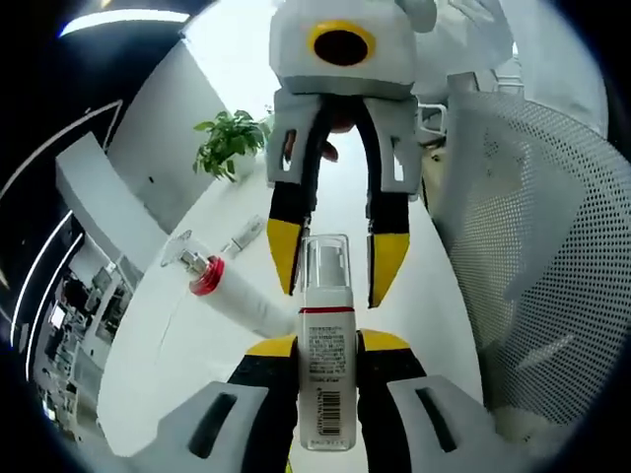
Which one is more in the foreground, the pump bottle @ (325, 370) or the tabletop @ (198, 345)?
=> The pump bottle.
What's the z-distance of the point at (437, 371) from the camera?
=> 14 centimeters.
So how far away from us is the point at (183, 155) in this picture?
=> 227 centimeters.
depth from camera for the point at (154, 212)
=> 276 centimeters.
